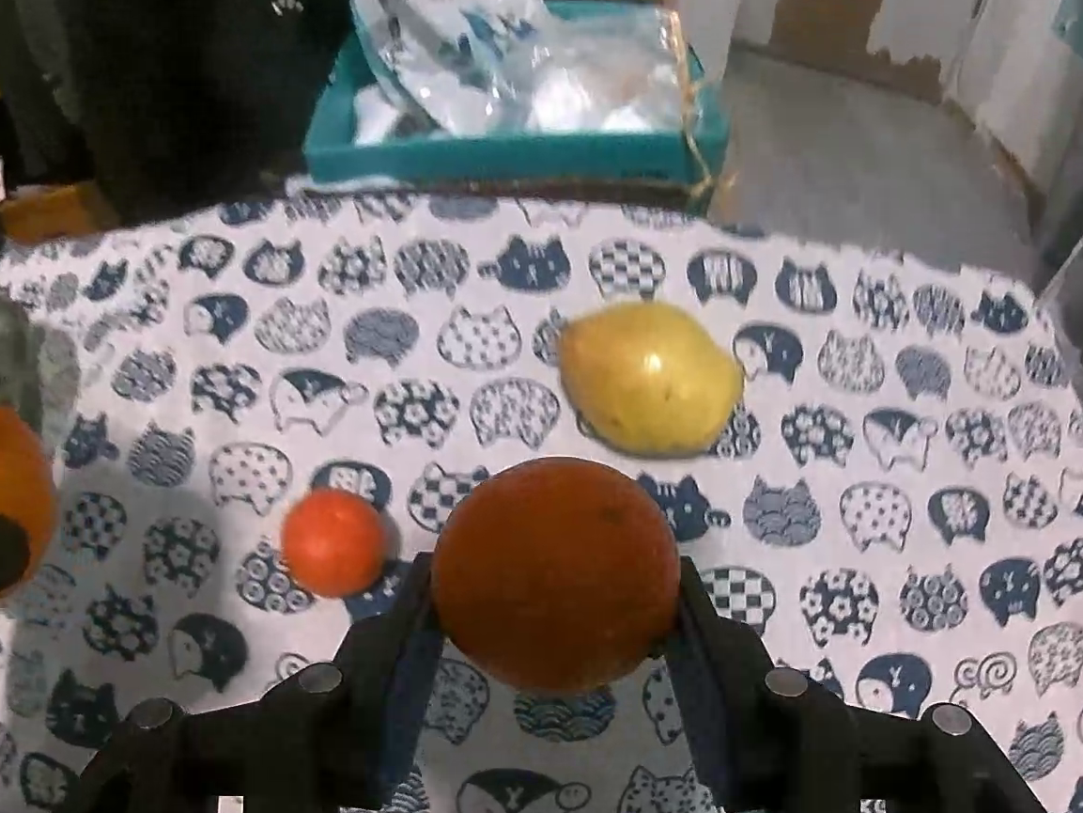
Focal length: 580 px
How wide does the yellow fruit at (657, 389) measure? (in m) ~0.076 meters
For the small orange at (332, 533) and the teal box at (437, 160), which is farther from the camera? The teal box
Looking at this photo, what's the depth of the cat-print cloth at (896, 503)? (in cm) ~25.4 centimeters
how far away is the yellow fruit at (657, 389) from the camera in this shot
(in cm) ~22.7 centimeters
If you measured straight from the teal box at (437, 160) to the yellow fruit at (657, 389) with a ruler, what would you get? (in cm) ~29.6 centimeters
